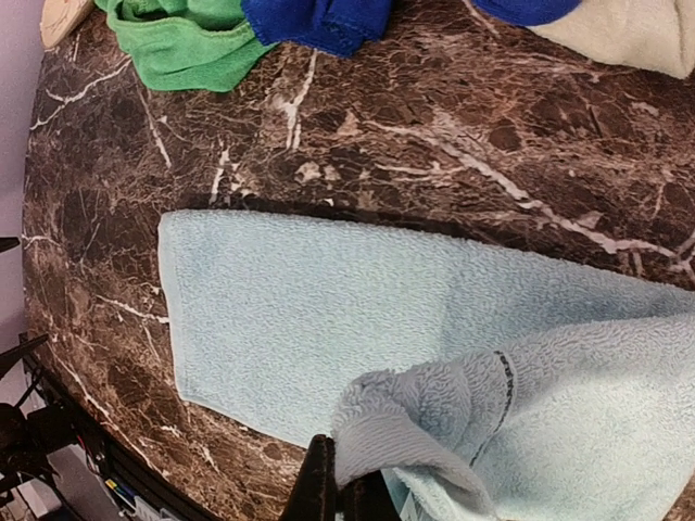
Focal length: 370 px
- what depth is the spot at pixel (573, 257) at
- The spot at pixel (573, 257) sits 158 mm from the camera.
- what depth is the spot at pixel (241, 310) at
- The spot at pixel (241, 310) sits 230 mm from the camera.
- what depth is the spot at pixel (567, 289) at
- The spot at pixel (567, 289) sits 152 mm from the camera.
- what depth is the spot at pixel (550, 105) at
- The spot at pixel (550, 105) sits 154 mm from the camera.
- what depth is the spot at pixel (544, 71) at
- The spot at pixel (544, 71) sits 152 mm from the camera.
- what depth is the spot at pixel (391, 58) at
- The spot at pixel (391, 58) sits 184 mm from the camera.
